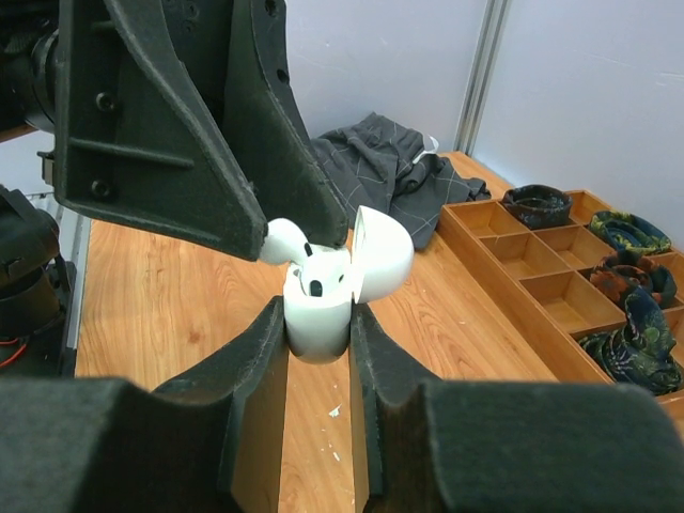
[request] I want to know how far the charging case at pixel <385, 254> is from the camera.
A: 9 in B: 5 in C: 2 in
[reply] B
[request] How far from the camera would you say point <553, 274> is?
A: 28 in B: 19 in
[reply] B
[request] Need depth of point <269, 235> from the camera.
A: 7 in B: 5 in C: 3 in
[reply] B
[request] how far away is point <37, 308> from the camera in this shot
A: 3 in B: 16 in C: 7 in
[reply] B
